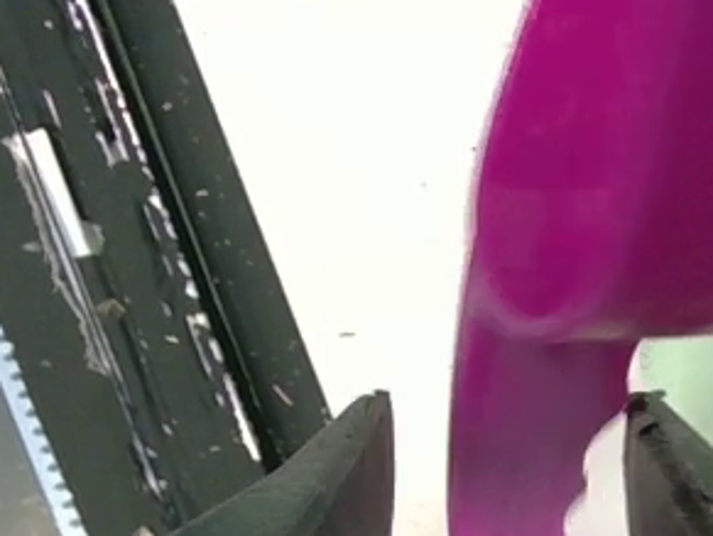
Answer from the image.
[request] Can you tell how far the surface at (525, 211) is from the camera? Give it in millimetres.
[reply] Approx. 113 mm
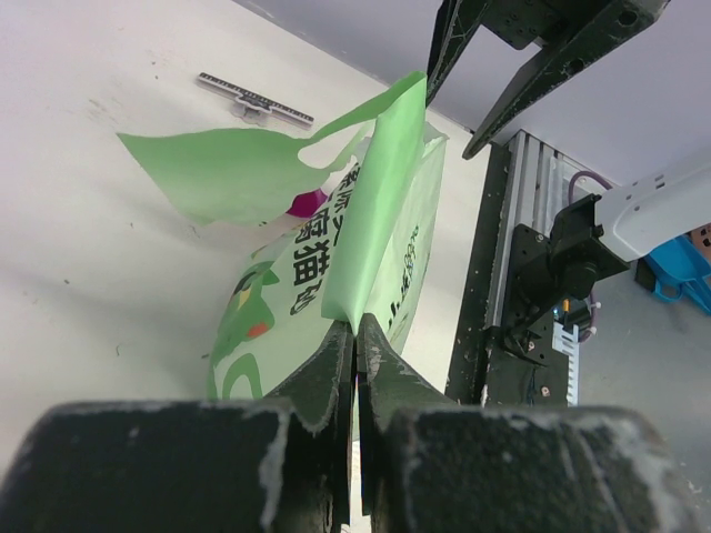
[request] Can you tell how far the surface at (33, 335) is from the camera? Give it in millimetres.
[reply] Approx. 347 mm
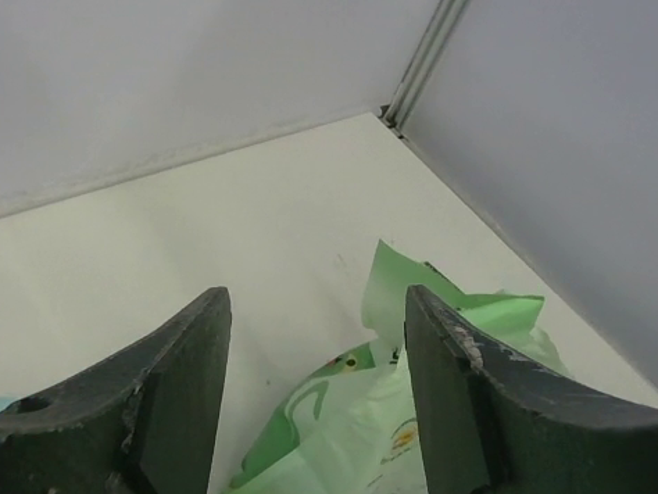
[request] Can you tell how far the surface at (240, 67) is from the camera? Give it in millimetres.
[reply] Approx. 682 mm
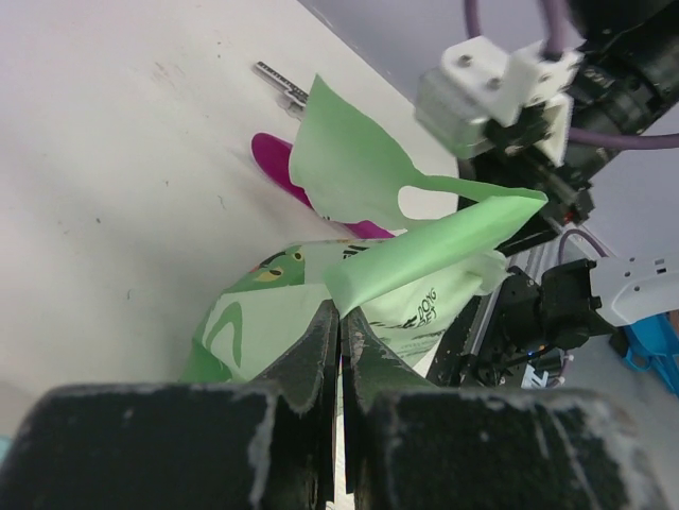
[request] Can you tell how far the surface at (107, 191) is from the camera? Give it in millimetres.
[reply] Approx. 398 mm
